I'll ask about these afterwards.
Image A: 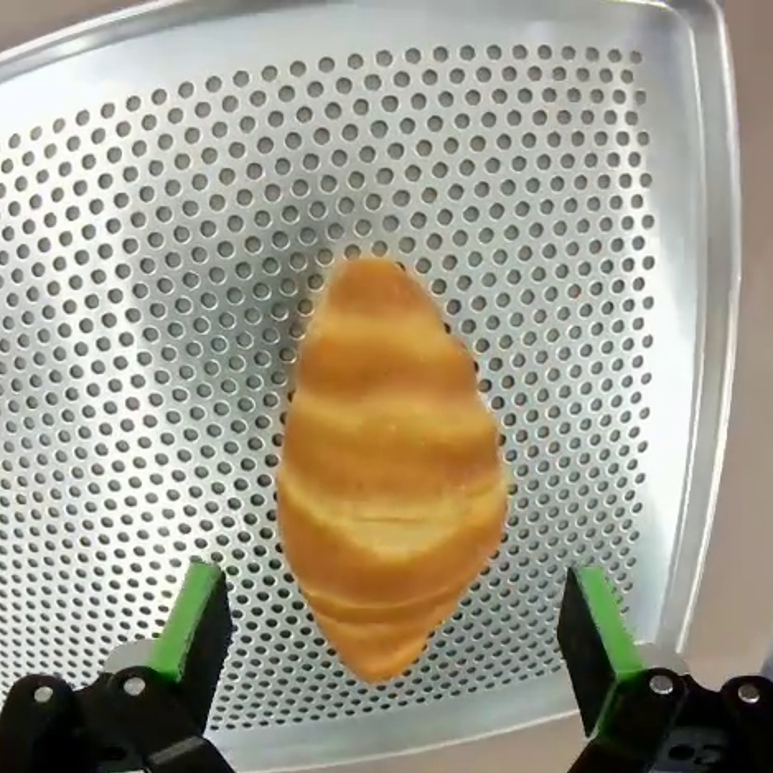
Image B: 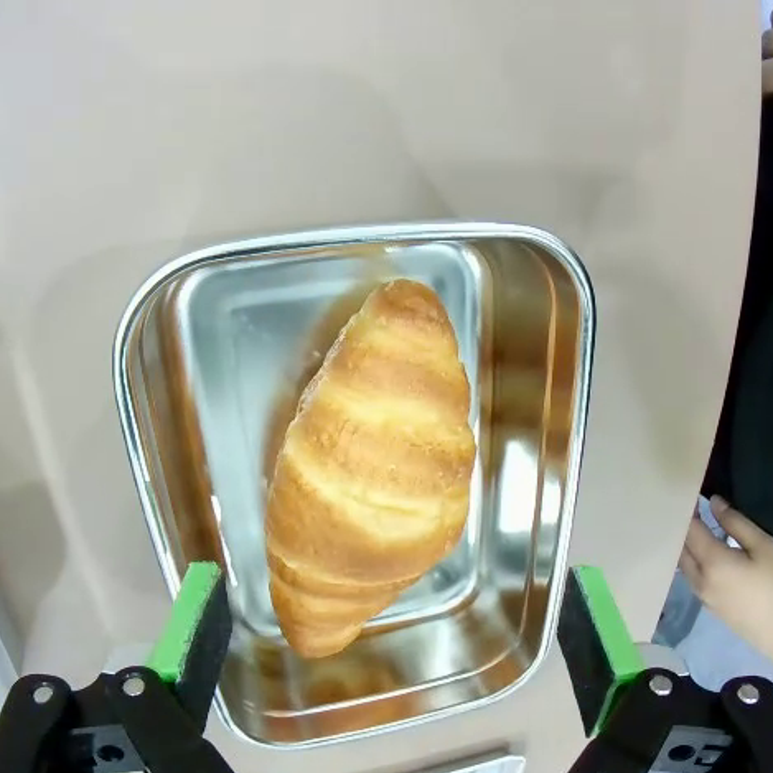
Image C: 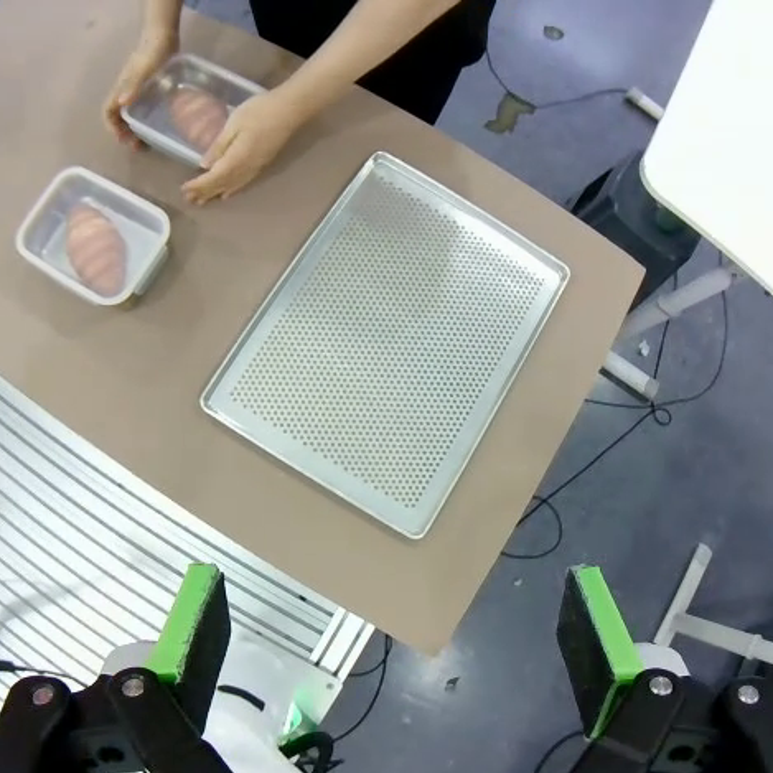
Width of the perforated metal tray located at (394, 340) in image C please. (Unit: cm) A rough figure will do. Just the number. 31
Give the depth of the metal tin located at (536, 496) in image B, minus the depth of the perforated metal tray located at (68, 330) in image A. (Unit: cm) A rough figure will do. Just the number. 3
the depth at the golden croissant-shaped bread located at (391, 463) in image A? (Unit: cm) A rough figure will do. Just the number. 15
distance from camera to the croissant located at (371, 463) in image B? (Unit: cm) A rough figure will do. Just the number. 17
